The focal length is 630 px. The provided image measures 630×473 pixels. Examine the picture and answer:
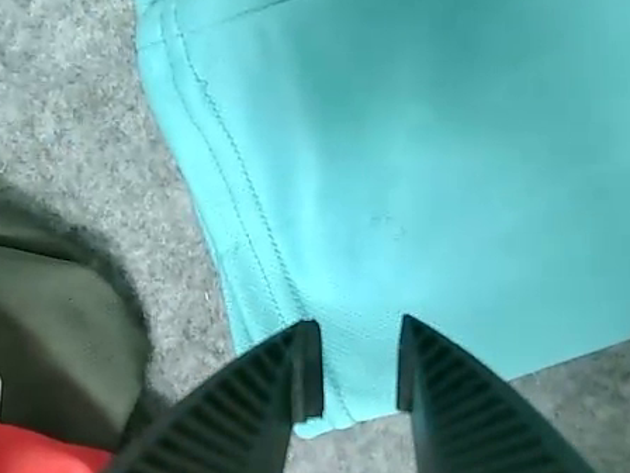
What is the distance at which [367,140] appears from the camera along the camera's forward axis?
19.9cm

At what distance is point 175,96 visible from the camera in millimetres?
203

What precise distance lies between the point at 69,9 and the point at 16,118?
4.0 cm

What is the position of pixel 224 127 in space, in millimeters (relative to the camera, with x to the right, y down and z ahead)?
(-29, -35, 204)

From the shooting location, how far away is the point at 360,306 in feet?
0.697

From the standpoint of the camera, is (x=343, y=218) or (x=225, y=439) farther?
(x=343, y=218)

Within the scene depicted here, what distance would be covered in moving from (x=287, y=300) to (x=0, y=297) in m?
0.087

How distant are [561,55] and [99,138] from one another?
0.482 ft

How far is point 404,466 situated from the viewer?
0.736 ft

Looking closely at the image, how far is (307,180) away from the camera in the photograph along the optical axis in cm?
20.5

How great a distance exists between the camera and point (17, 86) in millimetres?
210

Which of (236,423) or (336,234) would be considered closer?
(236,423)

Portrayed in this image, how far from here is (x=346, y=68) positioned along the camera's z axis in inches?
7.67

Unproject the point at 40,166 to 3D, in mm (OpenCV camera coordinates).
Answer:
(-89, -23, 215)

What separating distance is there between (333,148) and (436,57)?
0.138ft

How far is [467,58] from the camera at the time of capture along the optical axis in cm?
18.9

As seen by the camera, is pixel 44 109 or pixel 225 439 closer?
pixel 225 439

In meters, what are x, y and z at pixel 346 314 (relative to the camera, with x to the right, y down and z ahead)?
(0.011, 0.026, 0.214)

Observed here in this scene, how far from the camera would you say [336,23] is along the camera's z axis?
0.630ft

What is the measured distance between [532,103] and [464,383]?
0.114 metres

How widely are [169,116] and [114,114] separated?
18 millimetres
